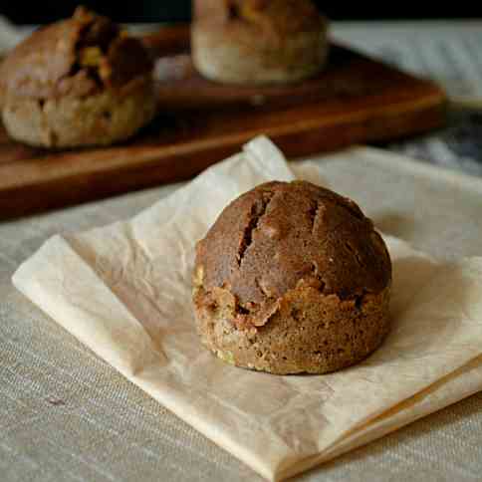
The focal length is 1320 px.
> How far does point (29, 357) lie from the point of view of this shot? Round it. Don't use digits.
Fifty centimetres.
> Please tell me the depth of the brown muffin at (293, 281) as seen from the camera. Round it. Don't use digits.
Forty-six centimetres.
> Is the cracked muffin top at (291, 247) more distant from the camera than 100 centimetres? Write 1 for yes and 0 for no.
0
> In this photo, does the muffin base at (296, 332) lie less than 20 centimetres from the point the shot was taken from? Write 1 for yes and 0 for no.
0
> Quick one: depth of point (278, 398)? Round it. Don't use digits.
Forty-six centimetres.
